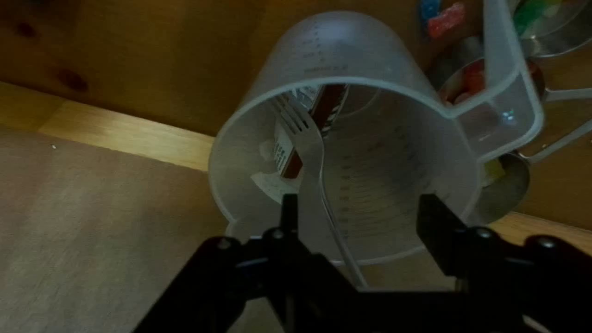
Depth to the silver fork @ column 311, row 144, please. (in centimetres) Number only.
21.6
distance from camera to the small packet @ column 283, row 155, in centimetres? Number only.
22.9
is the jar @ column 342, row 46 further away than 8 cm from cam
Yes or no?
yes
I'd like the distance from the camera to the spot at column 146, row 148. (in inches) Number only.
10.6
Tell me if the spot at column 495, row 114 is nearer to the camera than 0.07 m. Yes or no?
no
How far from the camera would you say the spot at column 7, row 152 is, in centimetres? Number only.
23.4
